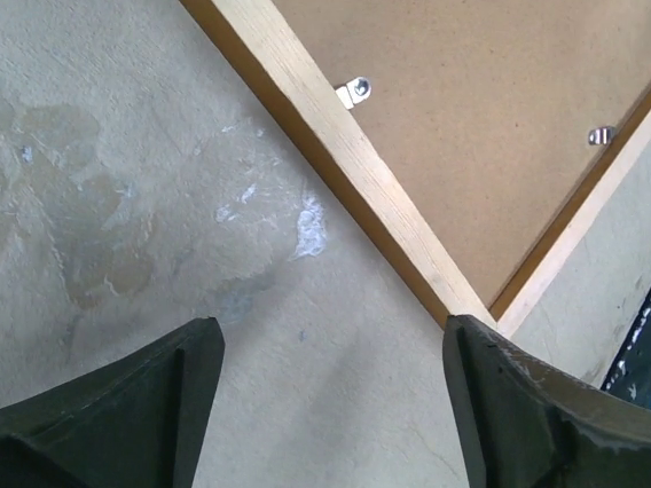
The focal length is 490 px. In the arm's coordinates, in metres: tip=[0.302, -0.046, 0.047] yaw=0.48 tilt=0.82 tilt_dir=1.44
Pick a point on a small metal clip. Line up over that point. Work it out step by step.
Small metal clip: at (354, 91)
Where the gripper would land: (284, 296)
Gap right in the picture: about 0.024 m
Gap up in the picture: about 0.073 m
Picture right, in the arm's axes = (cos(yaw), sin(yaw)) = (cos(0.48), sin(0.48)) = (0.887, 0.462)
Picture up, in the arm's axes = (-sin(yaw), cos(yaw)) = (-0.462, 0.887)
Move = gap right * picture right + gap up * picture up = 0.024 * (0.887, 0.462) + 0.073 * (-0.462, 0.887) = (-0.012, 0.076) m
Target = tip + move = (0.302, -0.046) + (-0.012, 0.076) = (0.290, 0.030) m
Distance to move = sqrt((-0.012)^2 + 0.076^2) = 0.077 m
Already lined up (within 0.02 m)? 0.077 >= 0.02, so no
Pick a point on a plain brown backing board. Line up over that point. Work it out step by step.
Plain brown backing board: at (509, 56)
Where the gripper would land: (284, 296)
Gap right in the picture: about 0.103 m
Gap up in the picture: about 0.093 m
Picture right, in the arm's axes = (cos(yaw), sin(yaw)) = (cos(0.48), sin(0.48)) = (0.887, 0.462)
Picture up, in the arm's axes = (-sin(yaw), cos(yaw)) = (-0.462, 0.887)
Move = gap right * picture right + gap up * picture up = 0.103 * (0.887, 0.462) + 0.093 * (-0.462, 0.887) = (0.048, 0.130) m
Target = tip + move = (0.302, -0.046) + (0.048, 0.130) = (0.350, 0.084) m
Distance to move = sqrt(0.048^2 + 0.130^2) = 0.139 m
Already lined up (within 0.02 m)? 0.139 >= 0.02, so no
